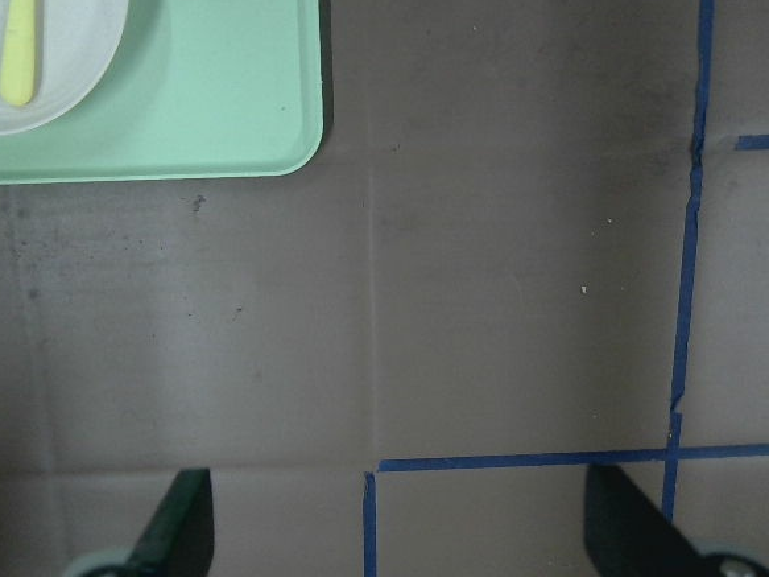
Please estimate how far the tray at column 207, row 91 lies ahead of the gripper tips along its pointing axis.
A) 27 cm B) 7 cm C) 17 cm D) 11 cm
A)
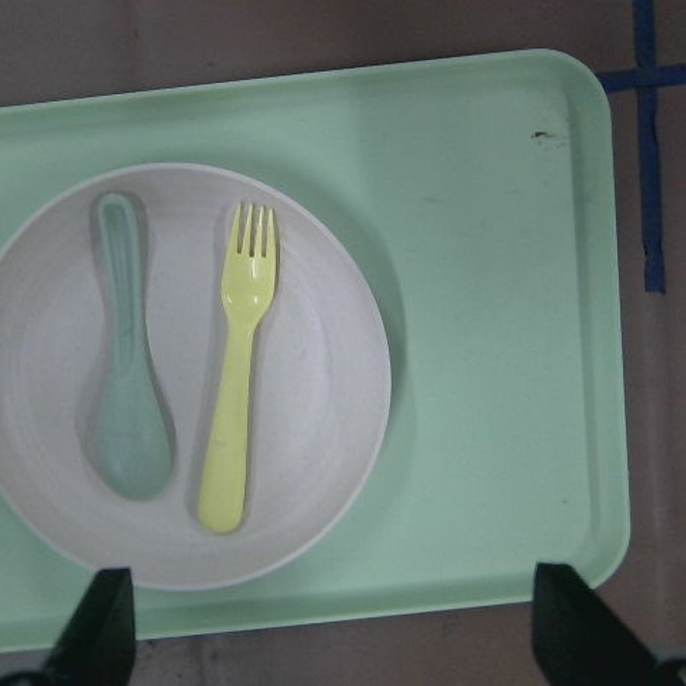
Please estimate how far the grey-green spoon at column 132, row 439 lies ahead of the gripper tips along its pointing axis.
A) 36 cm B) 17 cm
B)
